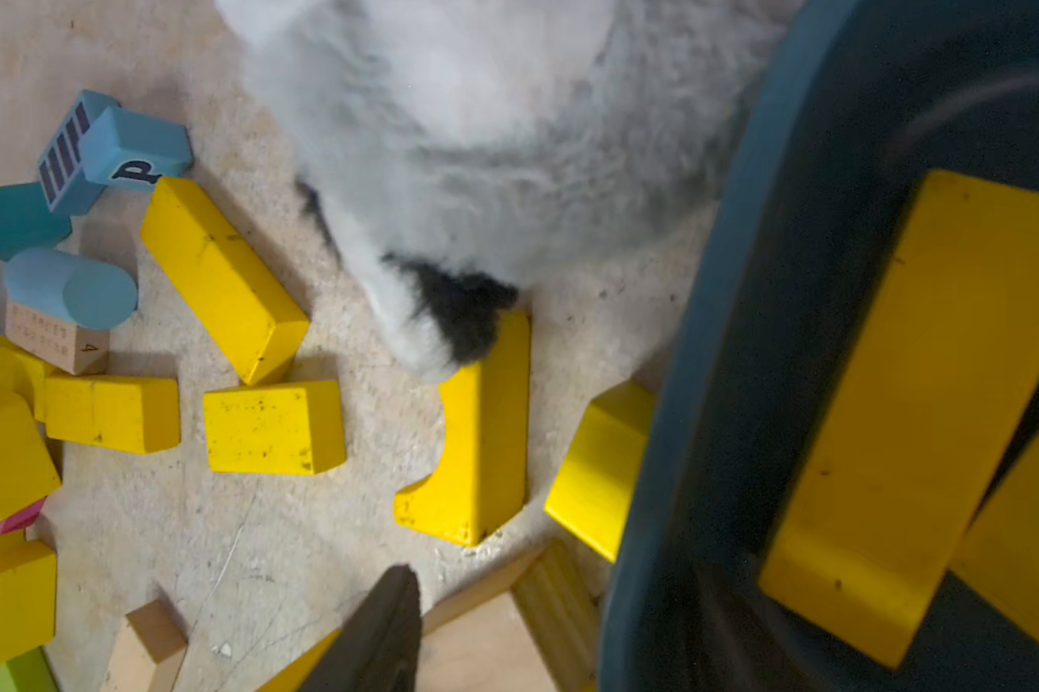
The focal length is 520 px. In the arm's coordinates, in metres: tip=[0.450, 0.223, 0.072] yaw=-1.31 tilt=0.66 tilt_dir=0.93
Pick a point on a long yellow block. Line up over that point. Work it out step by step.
Long yellow block: at (465, 500)
Where the gripper would land: (595, 553)
Error right in the picture ≈ -0.037 m
Error up in the picture ≈ 0.006 m
Picture right, in the arm's axes = (cos(yaw), sin(yaw)) = (cos(-1.31), sin(-1.31)) = (0.258, -0.966)
Picture up, in the arm's axes = (-sin(yaw), cos(yaw)) = (0.966, 0.258)
Move = error right × picture right + error up × picture up = -0.037 × (0.258, -0.966) + 0.006 × (0.966, 0.258) = (-0.004, 0.037) m
Goal = tip + move = (0.450, 0.223) + (-0.004, 0.037) = (0.446, 0.260) m
Length of the move = √((-0.004)² + 0.037²) = 0.037 m
Lined up before the move (within 0.02 m)? 0.037 ≥ 0.02, so no
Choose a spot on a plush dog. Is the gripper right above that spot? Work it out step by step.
Plush dog: at (511, 30)
Where the gripper would land: (595, 553)
Error right in the picture ≈ 0.009 m, ignoring height (the point only appears left of the landing spot because of the viewpoint)
Error up in the picture ≈ 0.084 m
Picture right, in the arm's axes = (cos(yaw), sin(yaw)) = (cos(-1.31), sin(-1.31)) = (0.258, -0.966)
Picture up, in the arm's axes = (-sin(yaw), cos(yaw)) = (0.966, 0.258)
Move = error right × picture right + error up × picture up = 0.009 × (0.258, -0.966) + 0.084 × (0.966, 0.258) = (0.083, 0.013) m
Goal = tip + move = (0.450, 0.223) + (0.083, 0.013) = (0.533, 0.236) m
Length of the move = √(0.083² + 0.013²) = 0.084 m
Lined up (within 0.02 m)? 0.084 ≥ 0.02, so no
